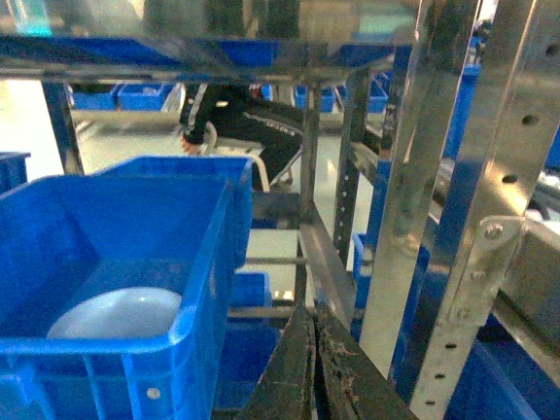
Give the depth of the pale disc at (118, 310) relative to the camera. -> 56.4 centimeters
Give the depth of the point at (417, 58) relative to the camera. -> 26.1 centimeters
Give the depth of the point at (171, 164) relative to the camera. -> 107.4 centimeters
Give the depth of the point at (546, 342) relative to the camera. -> 34.0 centimeters
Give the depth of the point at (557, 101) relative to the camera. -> 30.4 centimeters
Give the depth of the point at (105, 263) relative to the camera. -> 69.9 centimeters
